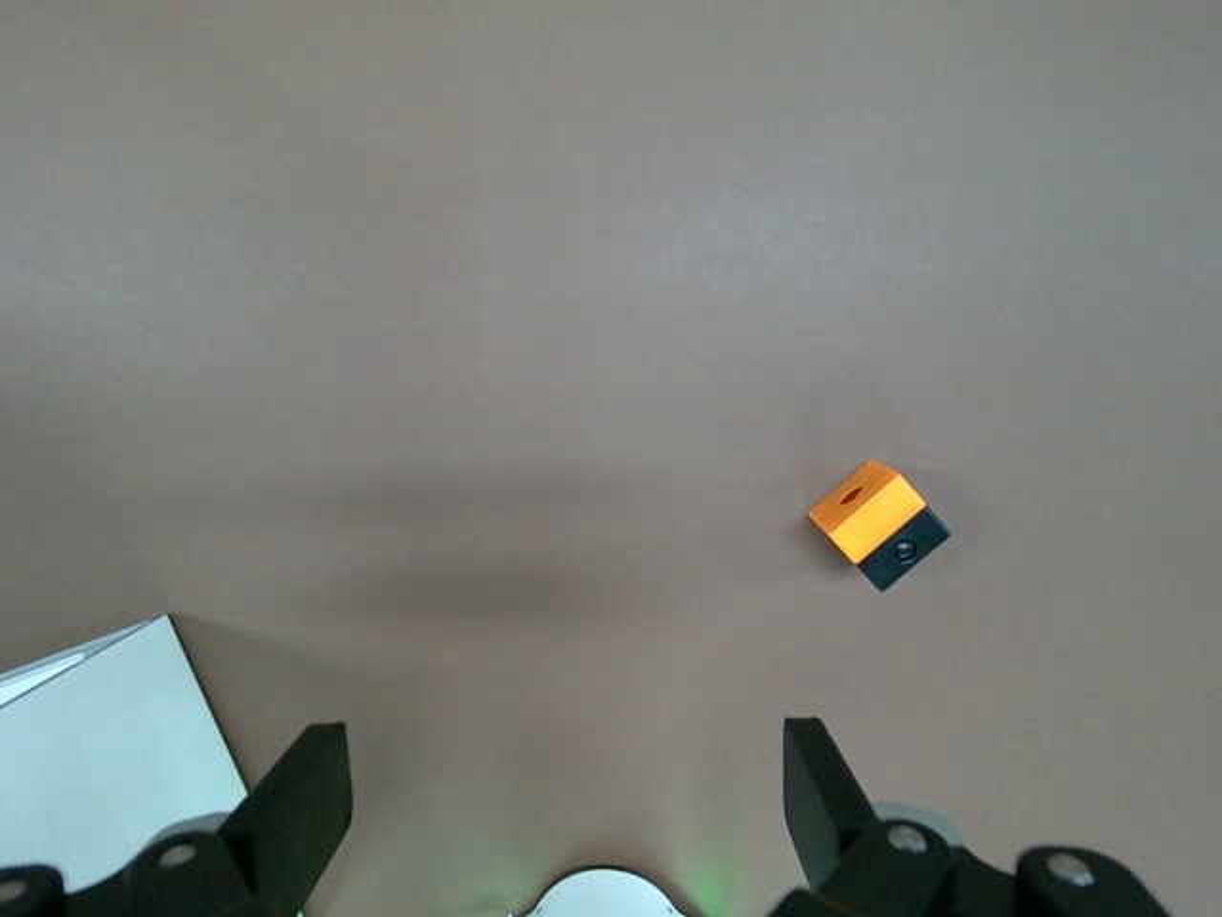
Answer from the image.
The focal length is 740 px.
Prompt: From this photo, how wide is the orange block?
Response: About 0.071 m.

